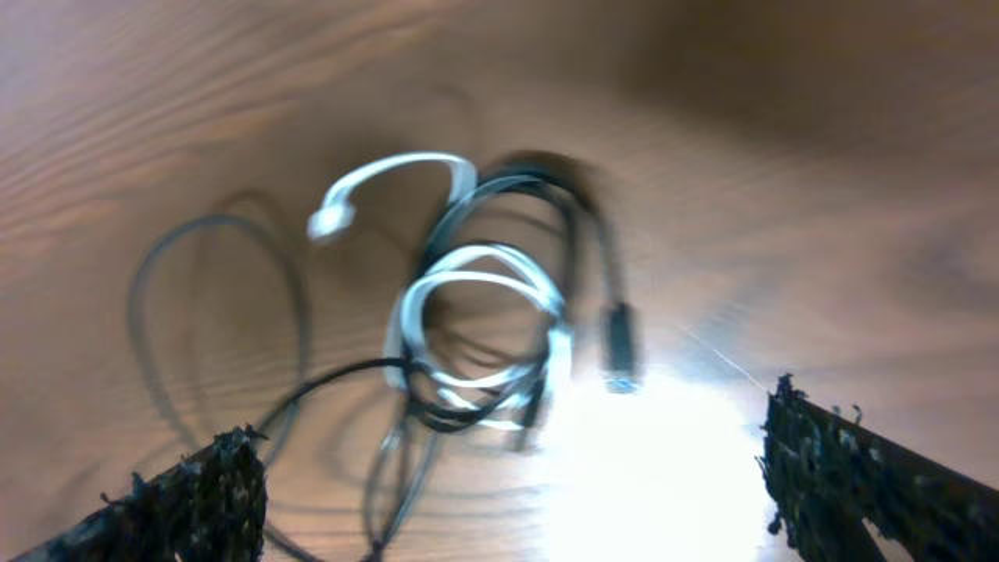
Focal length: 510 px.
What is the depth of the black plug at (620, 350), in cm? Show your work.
True size ≈ 4.4 cm
Opposite edges: (616, 305), (624, 392)
Size in pixels = sqrt((624 - 616)^2 + (392 - 305)^2) = 87 px
Depth = focal length * true size / size in pixels = 510 * 4.4 / 87 = 25.8 cm
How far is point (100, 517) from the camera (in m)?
0.064
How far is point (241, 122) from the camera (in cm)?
33.0
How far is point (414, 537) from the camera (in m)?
0.305
